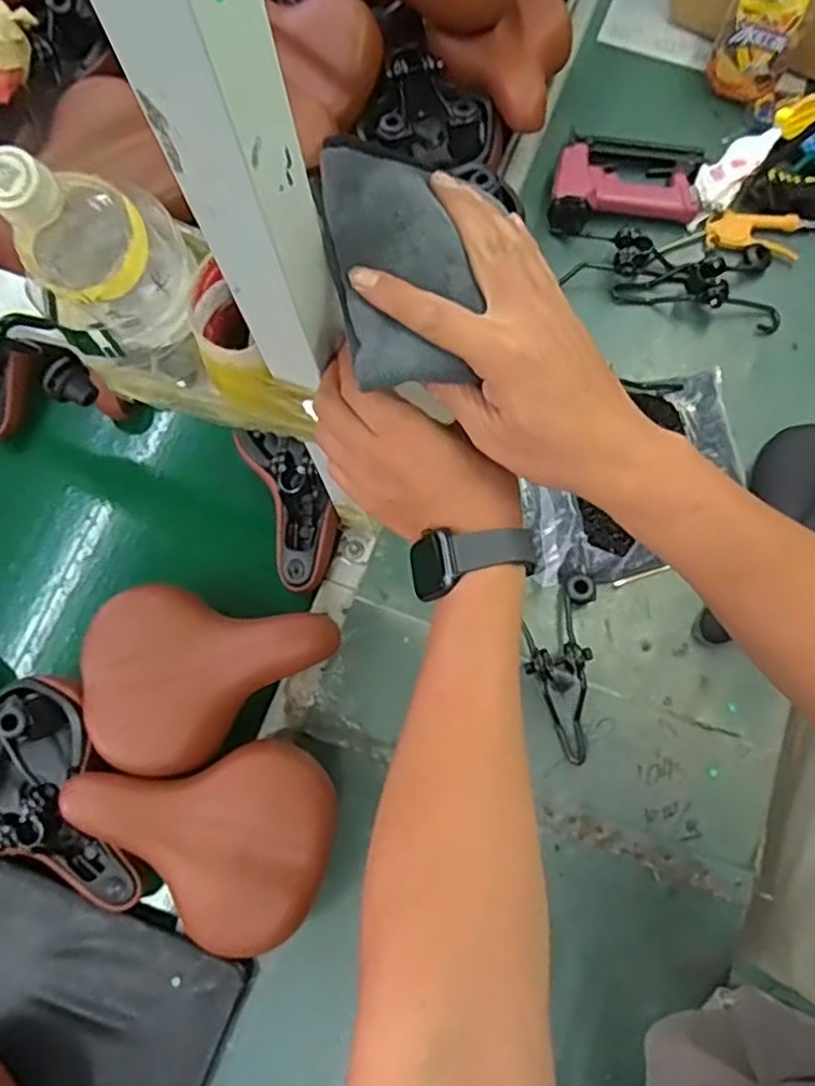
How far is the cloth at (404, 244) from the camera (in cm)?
38.7
